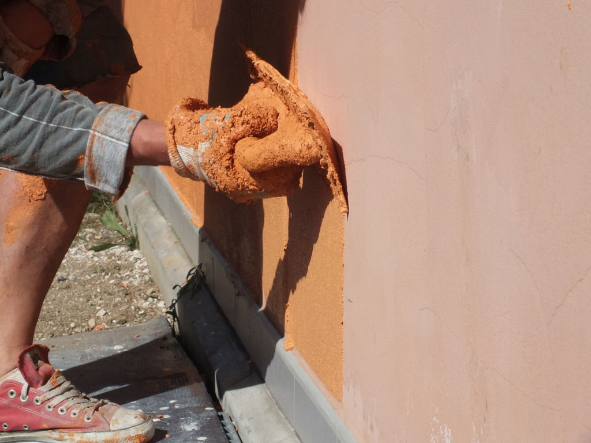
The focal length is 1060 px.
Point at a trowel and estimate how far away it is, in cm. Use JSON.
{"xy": [303, 122], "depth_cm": 133.4}
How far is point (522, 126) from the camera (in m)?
1.019
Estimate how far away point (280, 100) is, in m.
1.409
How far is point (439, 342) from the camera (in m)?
1.166
